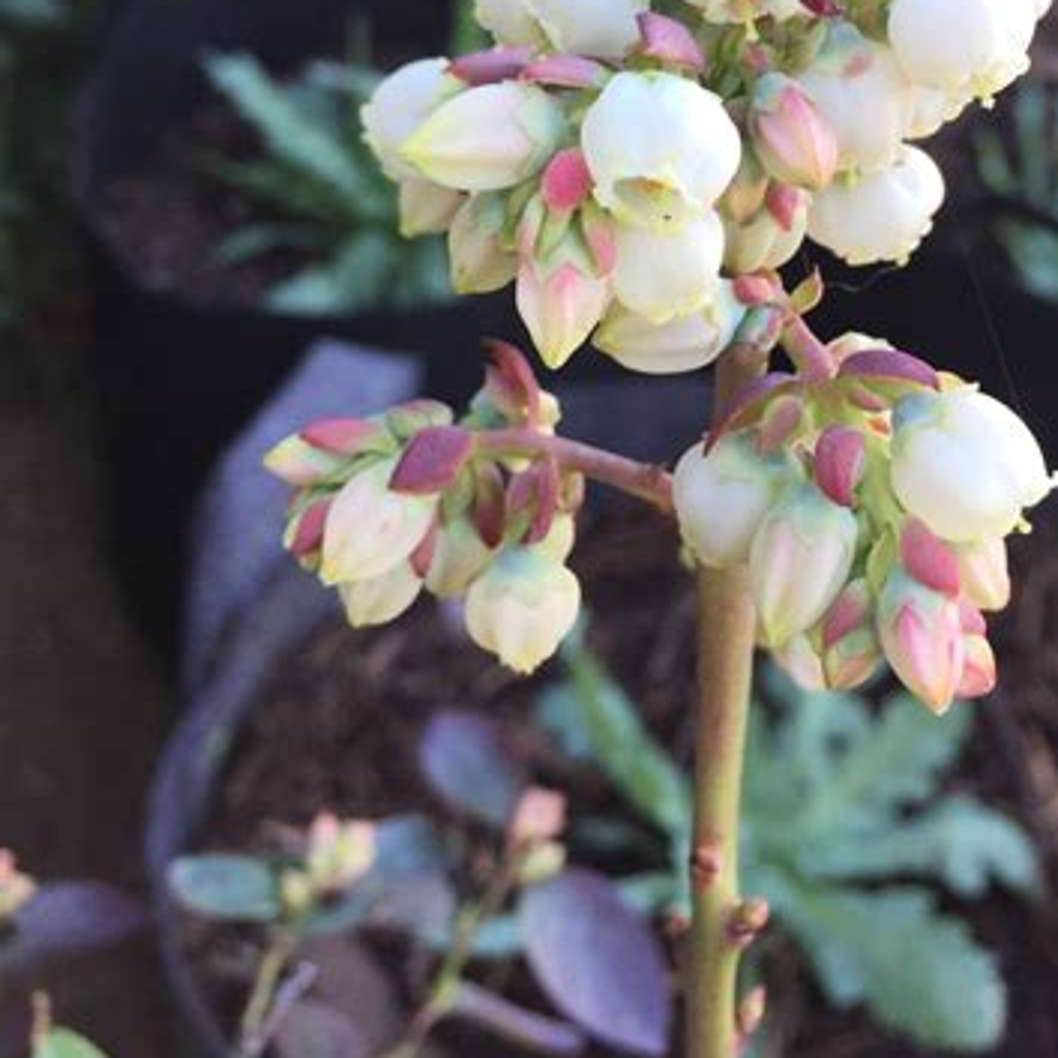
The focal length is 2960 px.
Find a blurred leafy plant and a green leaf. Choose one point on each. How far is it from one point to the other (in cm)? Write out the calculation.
Blurred leafy plant: pixel (834, 843), depth ≈ 76.3 cm
Green leaf: pixel (897, 963), depth ≈ 72.4 cm
Gap in the image plane ≈ 2.5 cm
Depth gap = 76.3 − 72.4 = 3.9 cm
Distance = √(gap in the image plane² + depth gap²) = √(2.5² + 3.9²) = 4.6 cm
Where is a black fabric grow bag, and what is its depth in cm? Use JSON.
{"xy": [211, 343], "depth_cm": 87.6}
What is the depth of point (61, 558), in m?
1.035
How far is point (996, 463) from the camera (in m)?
0.475
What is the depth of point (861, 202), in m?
0.492
